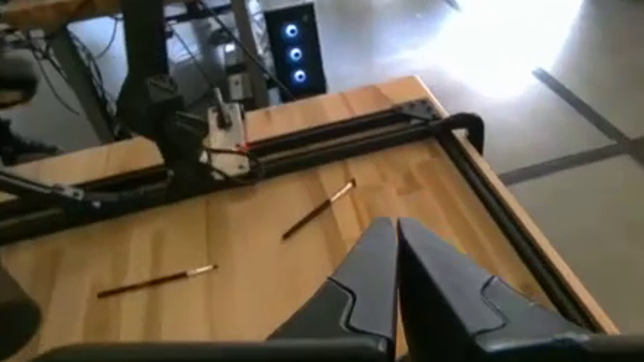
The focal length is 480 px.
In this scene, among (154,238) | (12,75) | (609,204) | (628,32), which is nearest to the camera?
(12,75)

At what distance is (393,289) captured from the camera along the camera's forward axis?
0.07 metres

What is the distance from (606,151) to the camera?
73.00 inches

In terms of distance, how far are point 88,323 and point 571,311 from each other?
519 millimetres

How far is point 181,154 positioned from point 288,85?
1721 millimetres

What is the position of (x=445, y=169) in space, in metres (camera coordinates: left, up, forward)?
(-0.174, 0.017, 0.663)

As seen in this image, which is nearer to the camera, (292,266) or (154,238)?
(292,266)

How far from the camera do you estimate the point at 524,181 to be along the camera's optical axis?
180.4cm

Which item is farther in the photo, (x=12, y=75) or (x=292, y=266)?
(x=292, y=266)

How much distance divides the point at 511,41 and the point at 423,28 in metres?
0.55

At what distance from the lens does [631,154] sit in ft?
5.97

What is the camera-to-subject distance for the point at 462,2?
3108mm

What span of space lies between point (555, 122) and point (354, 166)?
5.540 ft

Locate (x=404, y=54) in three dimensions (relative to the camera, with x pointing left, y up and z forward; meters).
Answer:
(-0.473, 0.724, 2.681)

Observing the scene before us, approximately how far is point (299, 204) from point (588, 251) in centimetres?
127.2

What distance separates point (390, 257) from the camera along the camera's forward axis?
0.08 m

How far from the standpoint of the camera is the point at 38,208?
0.70m

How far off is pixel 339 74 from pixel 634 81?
149.3cm

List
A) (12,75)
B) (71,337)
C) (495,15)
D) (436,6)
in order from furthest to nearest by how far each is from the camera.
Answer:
(436,6) > (495,15) > (71,337) > (12,75)

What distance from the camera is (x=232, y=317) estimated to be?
536mm

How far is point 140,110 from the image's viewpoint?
60.5cm

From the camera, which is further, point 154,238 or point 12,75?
point 154,238

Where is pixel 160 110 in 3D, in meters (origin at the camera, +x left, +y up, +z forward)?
(0.201, 0.089, 0.610)
